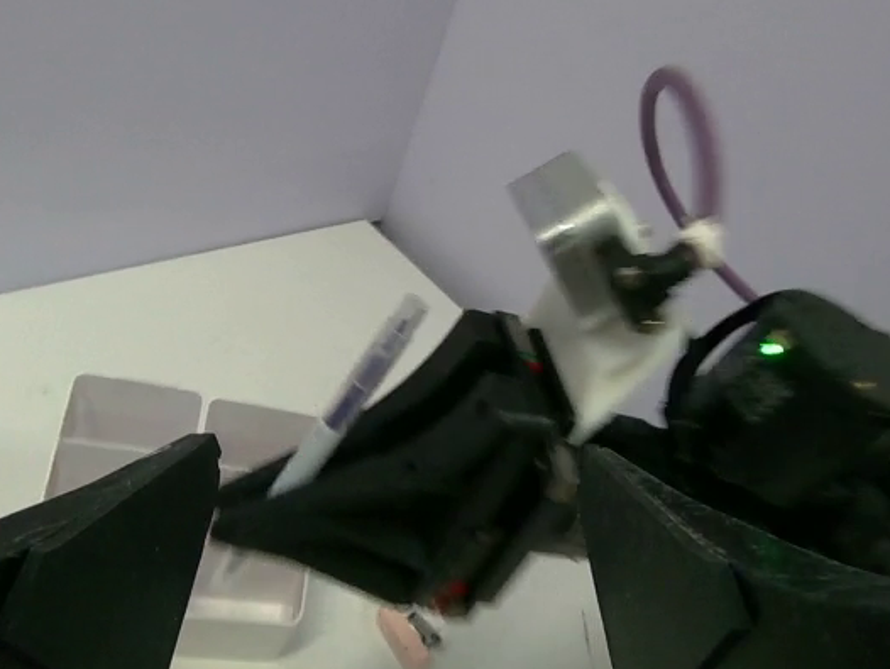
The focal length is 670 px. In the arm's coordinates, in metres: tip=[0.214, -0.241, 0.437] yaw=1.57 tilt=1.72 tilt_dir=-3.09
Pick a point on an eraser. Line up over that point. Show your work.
Eraser: at (405, 639)
Where the gripper would land: below the image
Error right in the image ≈ 0.128 m
Error up in the image ≈ 0.168 m
Image right, in the arm's axes = (cos(yaw), sin(yaw)) = (cos(1.57), sin(1.57)) = (0.001, 1.000)
Image up, in the arm's axes = (-sin(yaw), cos(yaw)) = (-1.000, 0.001)
Move = error right × image right + error up × image up = 0.128 × (0.001, 1.000) + 0.168 × (-1.000, 0.001) = (-0.168, 0.128) m
Target = tip + move = (0.214, -0.241) + (-0.168, 0.128) = (0.046, -0.113) m
Length of the move = √((-0.168)² + 0.128²) = 0.211 m
Lined up before the move (within 0.02 m)? 0.211 ≥ 0.02, so no
